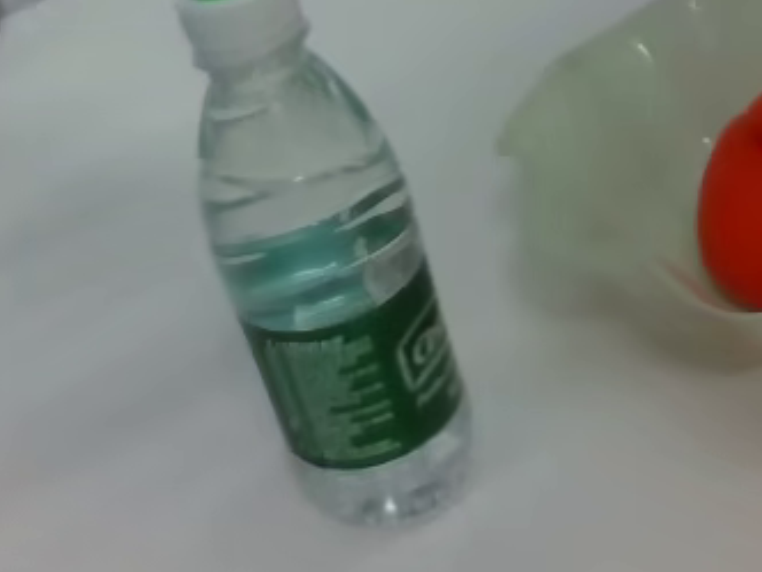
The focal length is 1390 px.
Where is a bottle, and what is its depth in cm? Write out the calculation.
Location: (301, 189)
Edges: (221, 277), (411, 214)
Span in the image = sqrt((411 - 221)^2 + (277 - 214)^2) = 200 px
True span ≈ 5.7 cm
Depth = focal length * true span / span in the image = 1390 * 5.7 / 200 = 39.6 cm
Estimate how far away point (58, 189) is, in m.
0.687
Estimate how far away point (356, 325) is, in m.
0.392
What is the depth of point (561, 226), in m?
0.488
